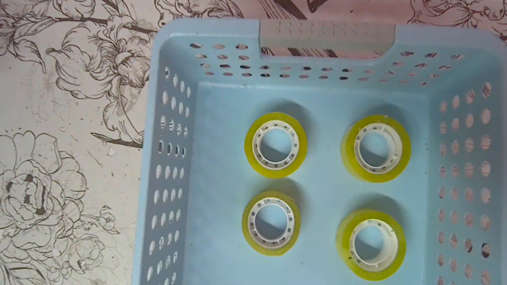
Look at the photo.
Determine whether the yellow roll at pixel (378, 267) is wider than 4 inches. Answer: No
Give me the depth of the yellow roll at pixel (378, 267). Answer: Around 25.8 centimetres.
